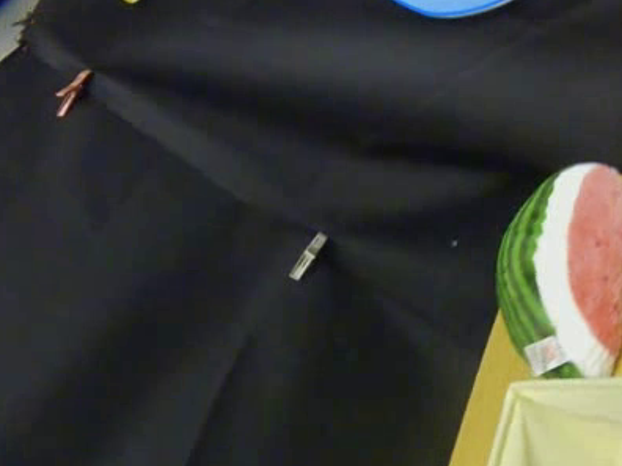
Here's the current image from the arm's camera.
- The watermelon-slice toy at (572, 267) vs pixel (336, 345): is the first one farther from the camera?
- no
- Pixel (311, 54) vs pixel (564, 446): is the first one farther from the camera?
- yes
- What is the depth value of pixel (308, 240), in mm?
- approx. 1148 millimetres
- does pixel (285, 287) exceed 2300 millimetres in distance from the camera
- no
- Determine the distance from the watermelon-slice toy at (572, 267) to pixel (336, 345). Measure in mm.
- approx. 687 millimetres
